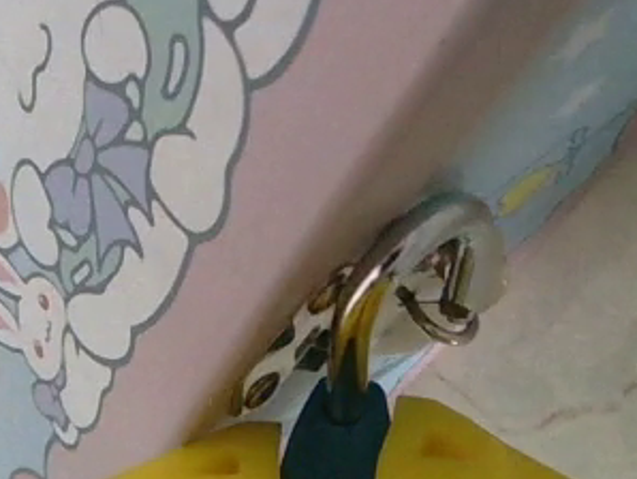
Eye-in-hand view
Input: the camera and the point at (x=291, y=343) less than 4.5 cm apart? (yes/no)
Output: no
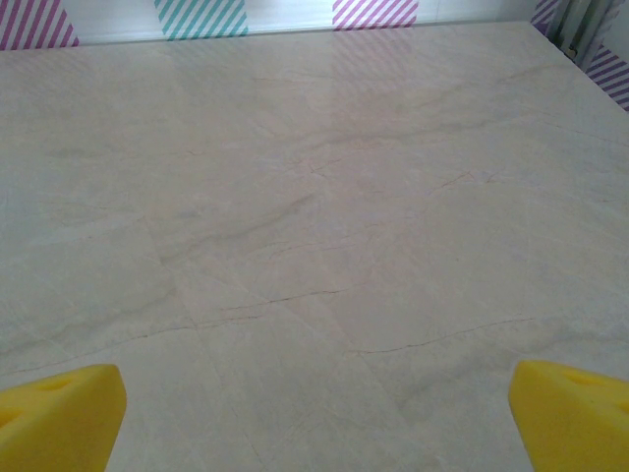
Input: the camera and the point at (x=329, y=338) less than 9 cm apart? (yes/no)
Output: no
